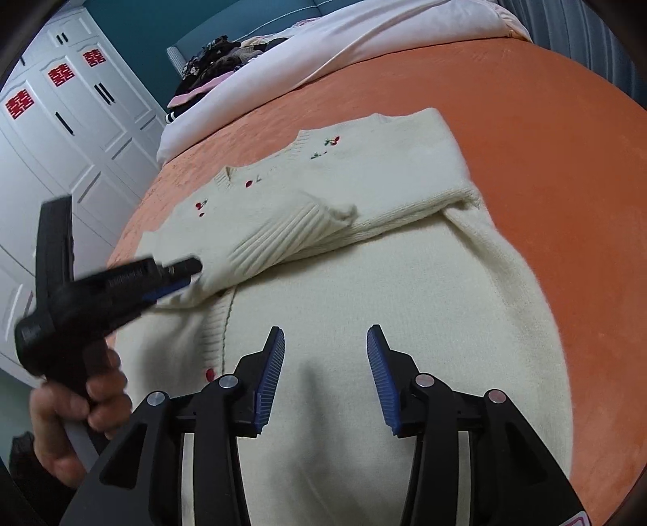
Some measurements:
What's the length of the vector from the surface at 523,204 to the surface at 457,259?
9.5 cm
does the ribbed cuff at pixel 282,239 sit closer to the lens than the cream knit sweater at pixel 404,291 does
no
Tell me the distance between the camera and the red button at pixel 209,374.
17.6 cm
What's the distance to the surface at 457,259 from the camera position?
14.4 cm
camera to the surface at 290,419 distance pls
13.5 cm
Is the surface at 523,204 in excess of 30 cm from the lens?
no
Check: the surface at 333,226 nearer than 33 cm to camera?
yes
